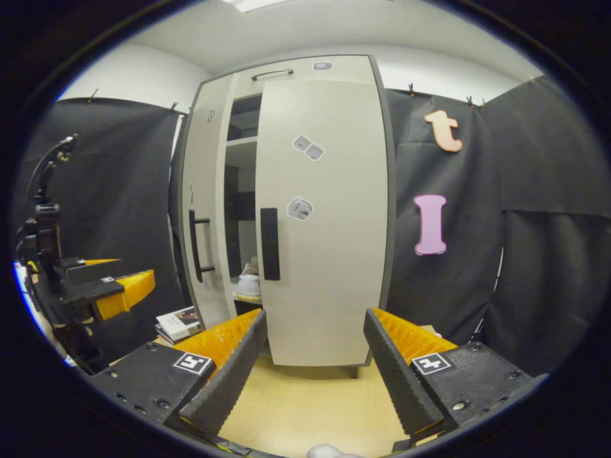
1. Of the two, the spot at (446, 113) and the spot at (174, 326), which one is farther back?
The spot at (446, 113).
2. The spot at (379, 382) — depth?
0.424 m.
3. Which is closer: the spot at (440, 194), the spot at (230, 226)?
The spot at (230, 226).
